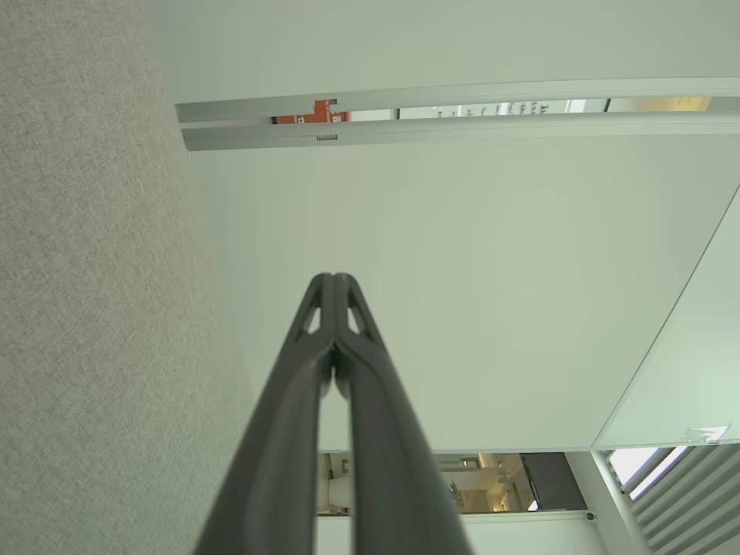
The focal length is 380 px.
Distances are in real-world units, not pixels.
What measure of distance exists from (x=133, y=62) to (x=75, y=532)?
0.964 ft

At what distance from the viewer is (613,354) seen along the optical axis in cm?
91.9

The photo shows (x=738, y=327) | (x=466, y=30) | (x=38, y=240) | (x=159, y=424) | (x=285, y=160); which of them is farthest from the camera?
(x=738, y=327)

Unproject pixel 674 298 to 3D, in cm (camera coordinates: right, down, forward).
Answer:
(61.3, 4.1, 82.3)

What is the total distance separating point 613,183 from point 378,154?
39.6 centimetres

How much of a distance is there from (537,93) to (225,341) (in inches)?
22.27

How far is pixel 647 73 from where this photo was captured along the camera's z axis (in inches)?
22.44

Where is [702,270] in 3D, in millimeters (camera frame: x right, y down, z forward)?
(638, -14, 781)

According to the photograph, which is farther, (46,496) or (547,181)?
(547,181)

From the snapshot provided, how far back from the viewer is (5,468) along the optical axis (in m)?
0.14

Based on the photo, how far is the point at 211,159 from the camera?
62.5cm

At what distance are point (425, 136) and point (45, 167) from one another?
1.797ft

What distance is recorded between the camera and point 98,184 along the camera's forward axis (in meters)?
0.20

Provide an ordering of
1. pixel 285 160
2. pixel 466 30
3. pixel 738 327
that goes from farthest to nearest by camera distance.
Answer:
pixel 738 327 → pixel 285 160 → pixel 466 30

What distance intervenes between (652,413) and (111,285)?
1.28 meters

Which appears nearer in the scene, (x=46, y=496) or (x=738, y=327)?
(x=46, y=496)

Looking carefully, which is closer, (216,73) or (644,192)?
(216,73)

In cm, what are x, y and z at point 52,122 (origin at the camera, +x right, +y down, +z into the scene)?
(-15.8, -7.8, 16.2)

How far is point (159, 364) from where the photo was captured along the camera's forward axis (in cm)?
26.6

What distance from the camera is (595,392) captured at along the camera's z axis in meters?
1.00

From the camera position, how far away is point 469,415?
1.05 meters

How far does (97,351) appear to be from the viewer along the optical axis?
0.20 metres

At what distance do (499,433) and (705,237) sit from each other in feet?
2.20
